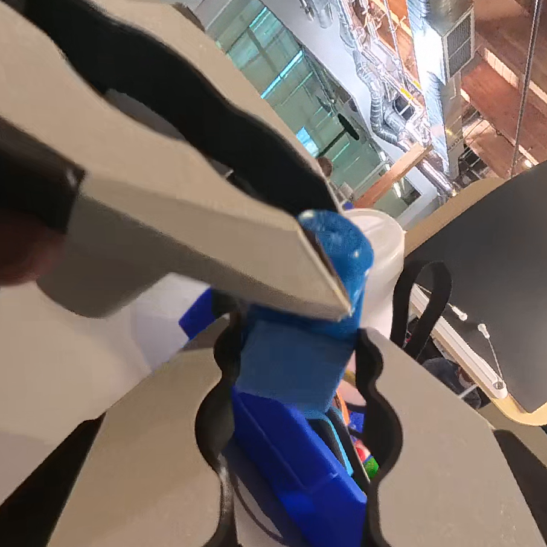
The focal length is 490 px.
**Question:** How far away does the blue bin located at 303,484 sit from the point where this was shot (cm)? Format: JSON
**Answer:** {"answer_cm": 26.7}

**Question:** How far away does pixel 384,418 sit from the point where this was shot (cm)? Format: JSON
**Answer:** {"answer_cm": 9.5}

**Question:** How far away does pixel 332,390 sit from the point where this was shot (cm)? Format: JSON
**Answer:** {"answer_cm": 13.6}

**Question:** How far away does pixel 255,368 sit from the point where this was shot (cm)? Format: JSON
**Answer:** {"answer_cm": 13.5}

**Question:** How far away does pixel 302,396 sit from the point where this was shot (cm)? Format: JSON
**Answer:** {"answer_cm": 13.7}

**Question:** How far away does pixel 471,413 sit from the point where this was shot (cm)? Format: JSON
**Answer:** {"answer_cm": 9.3}

